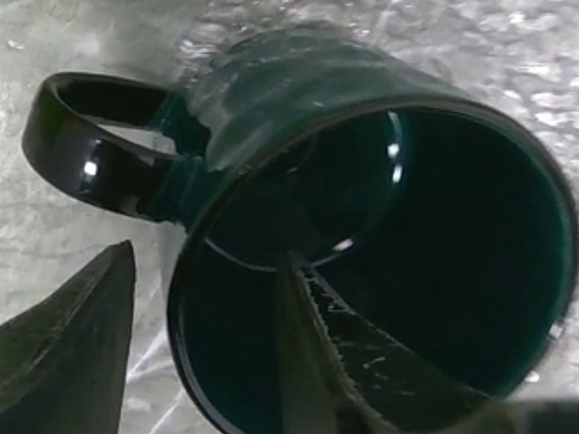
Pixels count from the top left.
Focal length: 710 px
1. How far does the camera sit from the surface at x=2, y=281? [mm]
221 mm
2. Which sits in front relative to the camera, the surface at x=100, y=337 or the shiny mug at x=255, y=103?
the surface at x=100, y=337
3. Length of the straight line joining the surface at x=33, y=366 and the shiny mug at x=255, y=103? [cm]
7.8 cm
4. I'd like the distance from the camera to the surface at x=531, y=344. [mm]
165 mm
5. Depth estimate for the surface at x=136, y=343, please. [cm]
24.3 cm
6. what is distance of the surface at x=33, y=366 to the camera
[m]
0.083 m
